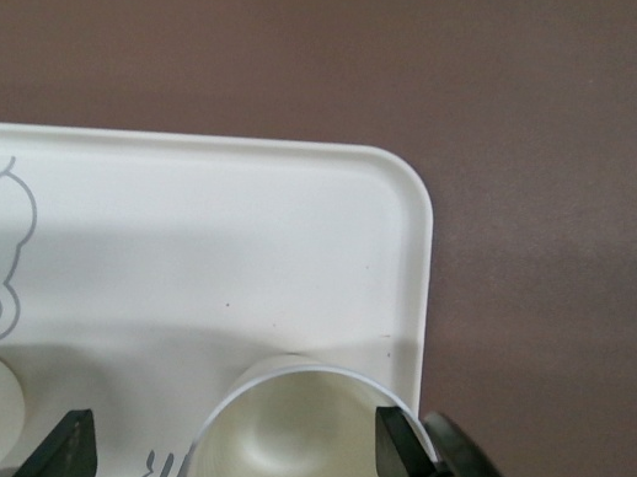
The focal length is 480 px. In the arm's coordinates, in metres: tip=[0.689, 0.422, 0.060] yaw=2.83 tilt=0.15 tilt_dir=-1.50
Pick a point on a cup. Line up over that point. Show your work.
Cup: at (280, 461)
Spot straight below the gripper: (243, 388)
Gap right in the image: about 0.014 m
Gap up in the image: about -0.041 m
Image right, in the arm's axes = (cos(yaw), sin(yaw)) = (cos(2.83), sin(2.83)) = (-0.952, 0.307)
Image up, in the arm's axes = (-sin(yaw), cos(yaw)) = (-0.307, -0.952)
Move = gap right * image right + gap up * image up = 0.014 * (-0.952, 0.307) + (-0.041) * (-0.307, -0.952) = (-0.001, 0.043) m
Goal = tip + move = (0.689, 0.422) + (-0.001, 0.043) = (0.688, 0.465) m
Distance to move = sqrt((-0.001)^2 + 0.043^2) = 0.043 m
Lined up before the move (within 0.02 m)? 0.043 >= 0.02, so no
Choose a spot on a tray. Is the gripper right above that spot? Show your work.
Tray: at (130, 267)
Spot straight below the gripper: (243, 388)
Gap right in the image: about -0.056 m
Gap up in the image: about 0.049 m
Image right, in the arm's axes = (cos(yaw), sin(yaw)) = (cos(2.83), sin(2.83)) = (-0.952, 0.307)
Image up, in the arm's axes = (-sin(yaw), cos(yaw)) = (-0.307, -0.952)
Move = gap right * image right + gap up * image up = -0.056 * (-0.952, 0.307) + 0.049 * (-0.307, -0.952) = (0.038, -0.064) m
Goal = tip + move = (0.689, 0.422) + (0.038, -0.064) = (0.727, 0.358) m
Distance to move = sqrt(0.038^2 + (-0.064)^2) = 0.074 m
Lined up (within 0.02 m)? 0.074 >= 0.02, so no
